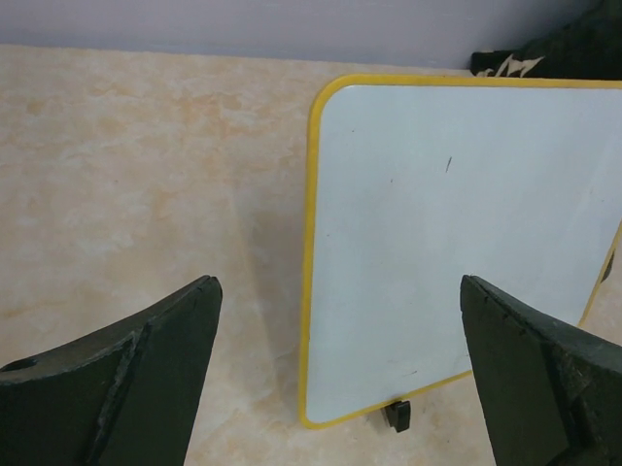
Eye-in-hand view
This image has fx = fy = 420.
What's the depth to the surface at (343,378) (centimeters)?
33.0 centimetres

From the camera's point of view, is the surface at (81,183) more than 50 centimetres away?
no

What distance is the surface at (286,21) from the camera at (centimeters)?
55.5 centimetres

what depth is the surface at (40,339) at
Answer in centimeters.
35.2 centimetres

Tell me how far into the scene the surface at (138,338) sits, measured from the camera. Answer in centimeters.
9.3 centimetres

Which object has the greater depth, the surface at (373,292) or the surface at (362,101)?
the surface at (373,292)

